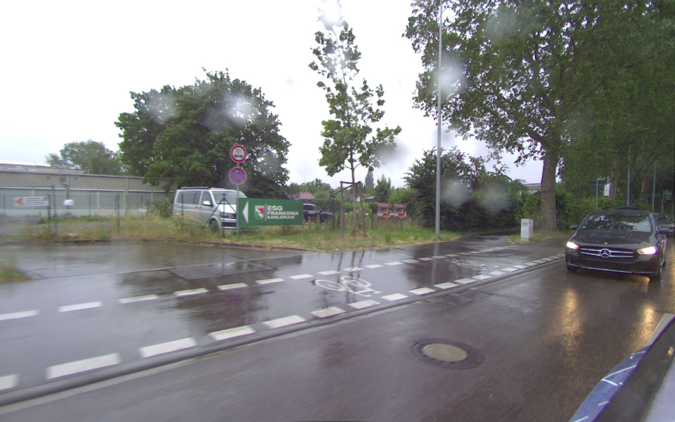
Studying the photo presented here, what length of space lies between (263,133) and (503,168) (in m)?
37.7

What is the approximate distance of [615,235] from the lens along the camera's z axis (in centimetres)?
786

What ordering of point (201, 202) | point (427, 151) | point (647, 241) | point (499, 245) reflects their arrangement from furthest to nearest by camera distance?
point (427, 151), point (499, 245), point (201, 202), point (647, 241)

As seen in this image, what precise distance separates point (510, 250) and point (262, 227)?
8.90 m

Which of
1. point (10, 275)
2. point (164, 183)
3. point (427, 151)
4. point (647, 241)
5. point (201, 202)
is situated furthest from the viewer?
point (164, 183)

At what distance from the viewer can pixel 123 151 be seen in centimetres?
4451

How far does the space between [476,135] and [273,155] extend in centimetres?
2403

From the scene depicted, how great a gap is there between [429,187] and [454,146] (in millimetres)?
3128

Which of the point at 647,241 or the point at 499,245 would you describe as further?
the point at 499,245

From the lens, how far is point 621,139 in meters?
26.7

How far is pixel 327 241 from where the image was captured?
12.1 meters

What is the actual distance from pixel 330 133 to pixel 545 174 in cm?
1385

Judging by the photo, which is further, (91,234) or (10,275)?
(91,234)

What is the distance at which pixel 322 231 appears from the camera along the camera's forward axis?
14754mm

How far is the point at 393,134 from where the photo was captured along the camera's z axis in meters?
12.2

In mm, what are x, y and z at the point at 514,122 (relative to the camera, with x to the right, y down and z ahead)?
(8785, -3913, 16909)

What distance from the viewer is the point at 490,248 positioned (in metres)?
12.3

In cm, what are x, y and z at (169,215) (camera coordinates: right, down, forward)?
(-600, 28, 1280)

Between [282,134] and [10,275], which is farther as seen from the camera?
[282,134]

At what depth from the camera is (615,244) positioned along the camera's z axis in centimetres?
778

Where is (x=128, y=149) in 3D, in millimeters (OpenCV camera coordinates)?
(-26361, -7173, 45081)

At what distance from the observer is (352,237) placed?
1320 centimetres

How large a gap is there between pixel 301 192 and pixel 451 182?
29531 mm
